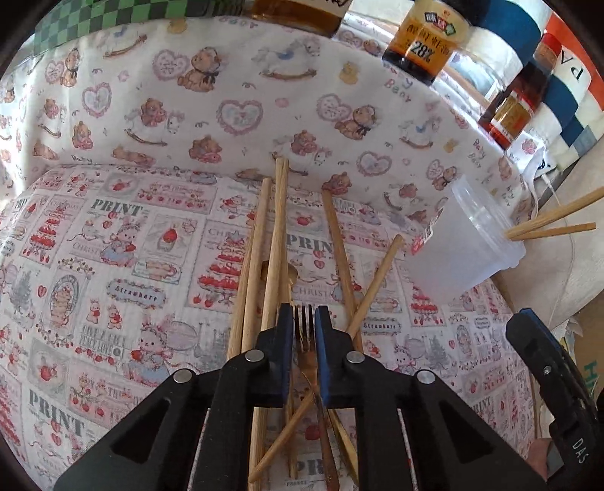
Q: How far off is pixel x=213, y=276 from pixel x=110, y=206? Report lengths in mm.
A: 114
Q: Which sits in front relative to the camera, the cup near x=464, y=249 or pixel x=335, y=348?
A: pixel x=335, y=348
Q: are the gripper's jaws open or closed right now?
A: almost closed
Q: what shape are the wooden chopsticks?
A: long, thin and straight
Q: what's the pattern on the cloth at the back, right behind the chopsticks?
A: it's a pale cloth printed with little teddy bears, pink hearts and rocking horses.
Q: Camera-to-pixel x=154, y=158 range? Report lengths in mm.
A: 166
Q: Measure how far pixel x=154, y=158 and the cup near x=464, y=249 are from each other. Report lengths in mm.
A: 277
